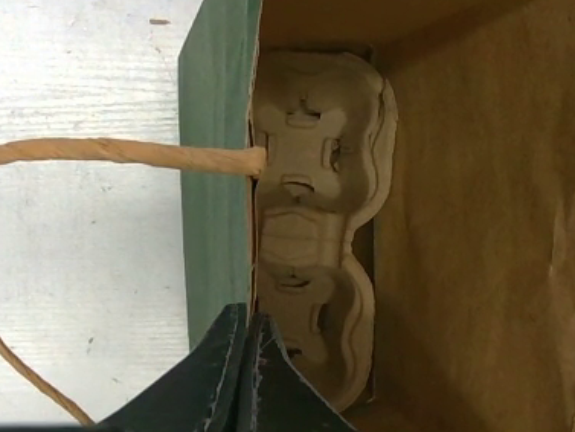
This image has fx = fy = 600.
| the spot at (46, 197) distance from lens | 37.5 cm |
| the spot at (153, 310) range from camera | 39.2 cm |
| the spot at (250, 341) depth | 11.7 cm |
